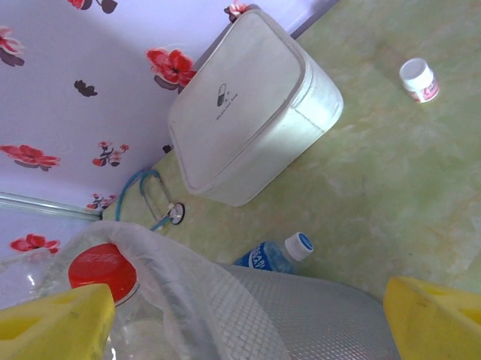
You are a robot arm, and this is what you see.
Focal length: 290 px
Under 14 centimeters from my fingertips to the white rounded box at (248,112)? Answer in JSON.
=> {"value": false}
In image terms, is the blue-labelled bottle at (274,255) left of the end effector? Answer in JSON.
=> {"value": false}
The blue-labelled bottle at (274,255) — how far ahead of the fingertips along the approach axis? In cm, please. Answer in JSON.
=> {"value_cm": 22.1}
